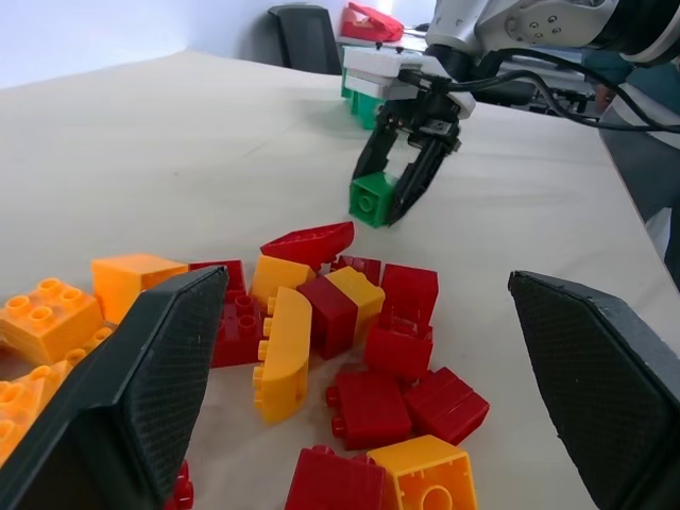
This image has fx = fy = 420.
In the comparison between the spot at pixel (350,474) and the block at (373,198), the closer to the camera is the spot at pixel (350,474).
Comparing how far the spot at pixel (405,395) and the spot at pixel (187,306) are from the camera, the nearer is the spot at pixel (187,306).
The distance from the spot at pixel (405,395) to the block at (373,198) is 17 cm.
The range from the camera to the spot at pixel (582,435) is 7 cm.
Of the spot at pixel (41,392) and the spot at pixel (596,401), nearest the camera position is the spot at pixel (596,401).
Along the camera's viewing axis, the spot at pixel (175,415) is 7 cm out.
